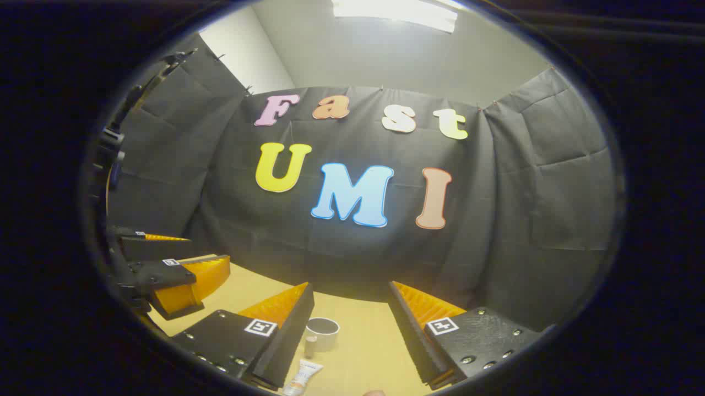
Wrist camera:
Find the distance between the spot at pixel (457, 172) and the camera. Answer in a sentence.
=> The range from the camera to the spot at pixel (457, 172) is 0.761 meters.
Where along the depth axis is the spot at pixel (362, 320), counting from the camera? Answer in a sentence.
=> Along the camera's viewing axis, the spot at pixel (362, 320) is 0.454 meters out.
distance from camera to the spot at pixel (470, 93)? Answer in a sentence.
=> The distance from the camera to the spot at pixel (470, 93) is 1.404 meters.
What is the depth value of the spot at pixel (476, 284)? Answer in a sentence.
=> The distance between the camera and the spot at pixel (476, 284) comes out to 0.634 meters.
